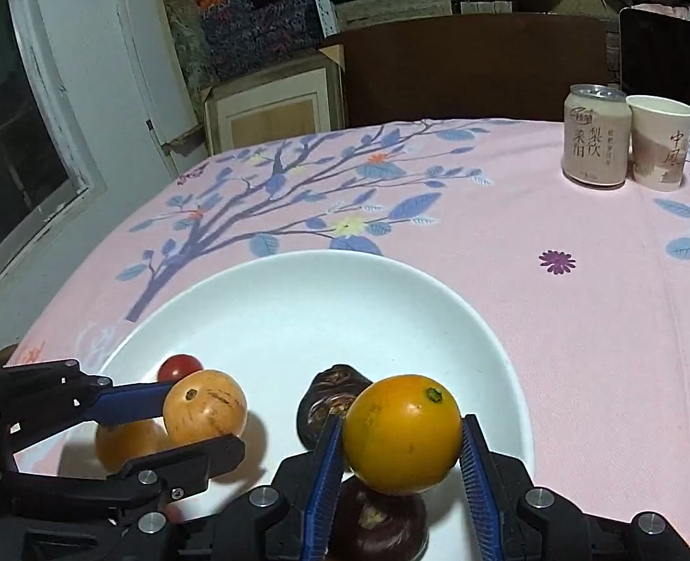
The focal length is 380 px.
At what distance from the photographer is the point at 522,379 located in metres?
0.17

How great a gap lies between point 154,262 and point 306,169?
0.21m

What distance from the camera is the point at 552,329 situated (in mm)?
192

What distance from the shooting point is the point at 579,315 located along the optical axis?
0.19 m

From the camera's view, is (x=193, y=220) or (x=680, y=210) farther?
(x=193, y=220)

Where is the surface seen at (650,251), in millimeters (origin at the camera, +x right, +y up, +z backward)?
(218, 29, -213)

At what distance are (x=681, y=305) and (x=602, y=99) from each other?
0.627 ft

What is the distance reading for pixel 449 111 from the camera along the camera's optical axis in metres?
1.10

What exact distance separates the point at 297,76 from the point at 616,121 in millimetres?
1194

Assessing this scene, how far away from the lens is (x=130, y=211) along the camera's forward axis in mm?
1318

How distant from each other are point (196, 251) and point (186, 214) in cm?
12.3

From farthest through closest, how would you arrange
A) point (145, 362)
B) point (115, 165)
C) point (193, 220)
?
point (115, 165)
point (193, 220)
point (145, 362)

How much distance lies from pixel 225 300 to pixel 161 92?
149.4cm

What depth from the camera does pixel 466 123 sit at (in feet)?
1.50

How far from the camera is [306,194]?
40.6 centimetres

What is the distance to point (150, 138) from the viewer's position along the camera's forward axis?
4.359 ft

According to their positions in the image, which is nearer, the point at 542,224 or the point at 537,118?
the point at 542,224

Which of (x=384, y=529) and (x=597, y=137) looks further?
(x=597, y=137)

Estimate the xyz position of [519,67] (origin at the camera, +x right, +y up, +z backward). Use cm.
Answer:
(47.9, 65.2, -92.3)

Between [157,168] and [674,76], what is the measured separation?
178.2 centimetres

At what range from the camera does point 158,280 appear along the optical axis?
1.176 feet

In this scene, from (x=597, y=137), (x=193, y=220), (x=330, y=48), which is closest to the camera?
(x=597, y=137)

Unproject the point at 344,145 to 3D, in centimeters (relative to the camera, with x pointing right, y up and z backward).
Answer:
(-0.5, 18.1, -49.4)
